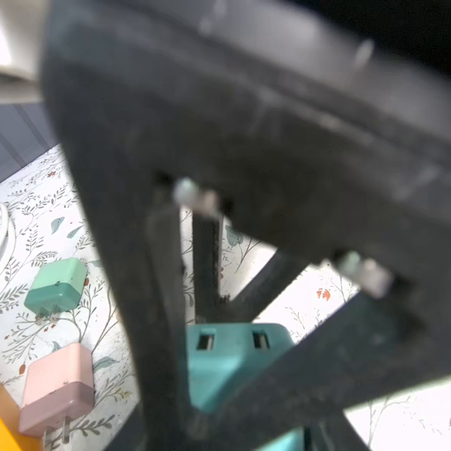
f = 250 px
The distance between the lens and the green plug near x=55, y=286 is 24 cm.
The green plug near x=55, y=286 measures 5 cm across.
